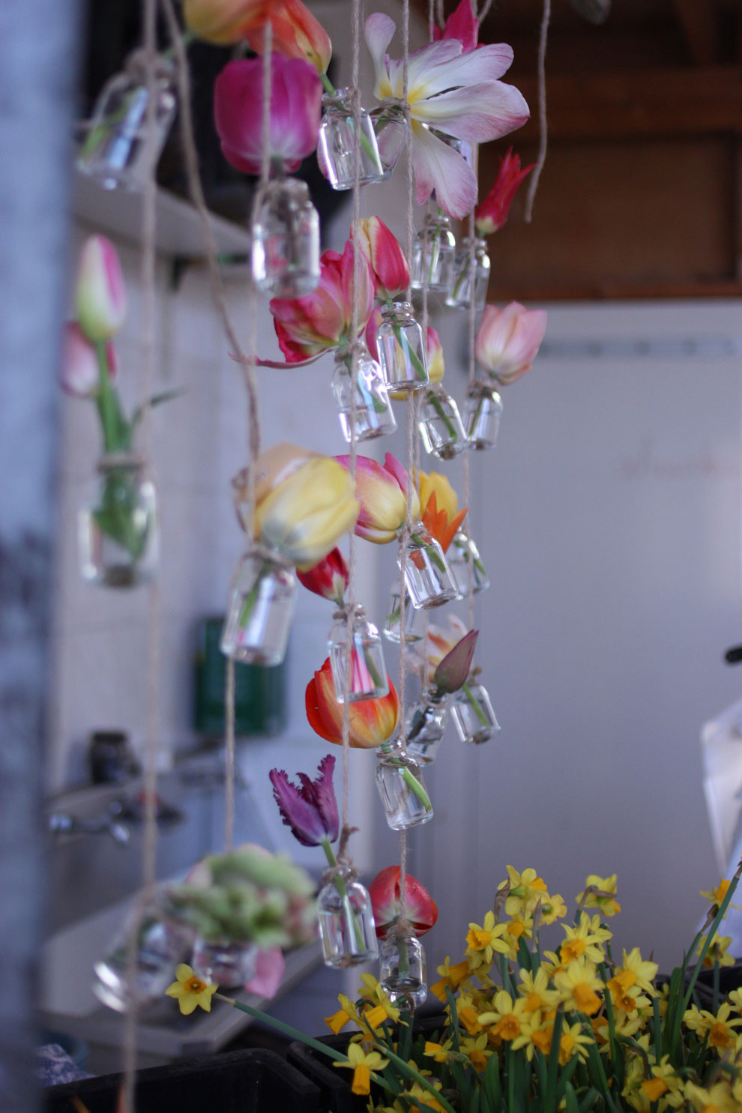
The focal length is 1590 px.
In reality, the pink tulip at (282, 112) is 6cm wide.
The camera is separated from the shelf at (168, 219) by 301cm.
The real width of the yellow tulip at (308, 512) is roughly 5cm.
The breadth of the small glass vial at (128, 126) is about 3cm.
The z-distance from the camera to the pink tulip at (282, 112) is 81cm.
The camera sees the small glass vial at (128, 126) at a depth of 72cm.
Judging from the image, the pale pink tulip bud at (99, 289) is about 5cm long.
